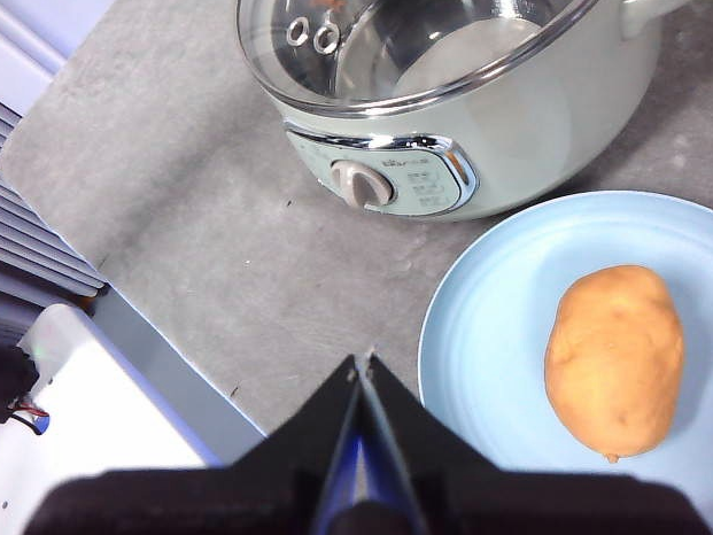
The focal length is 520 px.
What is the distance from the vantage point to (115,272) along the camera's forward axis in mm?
502

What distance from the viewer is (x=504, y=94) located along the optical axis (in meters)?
0.245

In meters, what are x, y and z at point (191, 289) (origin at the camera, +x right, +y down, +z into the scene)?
(-0.143, 0.019, 0.452)

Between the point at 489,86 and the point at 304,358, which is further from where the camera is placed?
the point at 304,358

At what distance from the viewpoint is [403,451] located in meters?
0.084

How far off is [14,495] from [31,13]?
115.0 cm

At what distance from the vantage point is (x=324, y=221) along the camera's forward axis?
417 millimetres

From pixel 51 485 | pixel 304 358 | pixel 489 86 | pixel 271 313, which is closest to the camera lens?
pixel 489 86

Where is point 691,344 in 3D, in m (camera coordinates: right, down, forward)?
(0.180, 0.042, 0.277)

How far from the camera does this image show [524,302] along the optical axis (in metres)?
0.321

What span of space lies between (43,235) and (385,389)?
1.564 metres

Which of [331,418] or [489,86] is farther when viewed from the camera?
[489,86]

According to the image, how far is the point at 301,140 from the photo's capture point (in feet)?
1.018

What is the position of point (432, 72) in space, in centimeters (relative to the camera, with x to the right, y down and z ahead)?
(5.9, -15.3, 40.6)

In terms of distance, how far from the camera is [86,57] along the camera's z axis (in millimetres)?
688

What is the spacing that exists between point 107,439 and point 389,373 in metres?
0.392

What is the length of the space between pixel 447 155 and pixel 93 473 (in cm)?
37.2

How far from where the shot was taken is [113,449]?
0.421m

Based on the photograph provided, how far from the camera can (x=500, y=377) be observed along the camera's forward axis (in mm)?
310

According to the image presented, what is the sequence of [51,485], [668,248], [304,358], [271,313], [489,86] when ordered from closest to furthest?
[489,86], [668,248], [304,358], [271,313], [51,485]

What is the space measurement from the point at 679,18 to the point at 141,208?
48.1 cm

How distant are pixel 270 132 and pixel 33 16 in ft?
3.469
